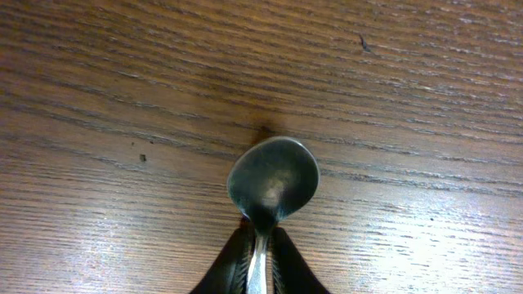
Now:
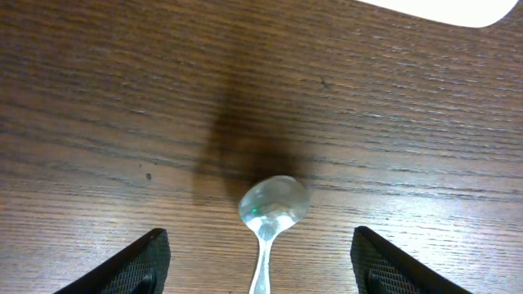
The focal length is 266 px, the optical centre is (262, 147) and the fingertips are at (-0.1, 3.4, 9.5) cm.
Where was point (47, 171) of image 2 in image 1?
[20, 147]
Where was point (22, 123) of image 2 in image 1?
out of view
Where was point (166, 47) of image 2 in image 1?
out of view
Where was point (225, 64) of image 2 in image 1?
[240, 16]
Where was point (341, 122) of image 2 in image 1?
[382, 96]
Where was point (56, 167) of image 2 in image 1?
[31, 144]
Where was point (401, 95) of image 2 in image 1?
[461, 61]
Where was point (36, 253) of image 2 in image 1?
[9, 247]
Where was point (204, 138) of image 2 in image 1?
[211, 111]
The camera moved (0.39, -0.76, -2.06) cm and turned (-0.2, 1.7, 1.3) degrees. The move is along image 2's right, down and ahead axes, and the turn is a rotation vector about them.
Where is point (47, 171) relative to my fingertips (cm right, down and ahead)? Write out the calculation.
Same point in image 1: (20, 147)
Lens distortion: small
Without the rotation = (20, 147) rotated by (0.2, -1.7, -1.3) degrees = (5, 152)
Disparity in x = 5 − 47 = -42 px
Pixels from centre = 5 − 262 = -257 px
Depth = (focal length × move right − pixels from centre × move ahead) ÷ disparity = (266 × 0.39 − (-257) × (-2.06)) ÷ (-42) = (103.74 − 529.42) ÷ (-42) = -425.68 ÷ (-42) = 10.1 cm
Right of the camera = (x − centre x) × depth ÷ focal length = (47 − 262) × 10.1 ÷ 266 = -8.2 cm
Down from the camera = (y − centre y) × depth ÷ focal length = (171 − 147) × 10.1 ÷ 266 = 0.9 cm
Offset = (right, down, depth) − fingertips = (-8.2, 0.9, 10.1) − (-0.1, 3.4, 9.5) = (-8.1, -2.5, 0.6) cm
Between the fingers? no
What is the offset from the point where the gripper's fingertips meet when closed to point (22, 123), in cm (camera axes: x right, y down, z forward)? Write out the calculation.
Same point in image 1: out of view, so can't triangulate
Depth by eye ≈ 9.7 cm
Right of the camera ≈ -8.9 cm
Down from the camera ≈ -0.9 cm
Offset = (right, down, depth) − fingertips = (-8.9, -0.9, 9.7) − (-0.1, 3.4, 9.5) = (-8.8, -4.3, 0.2) cm
Between the fingers? no
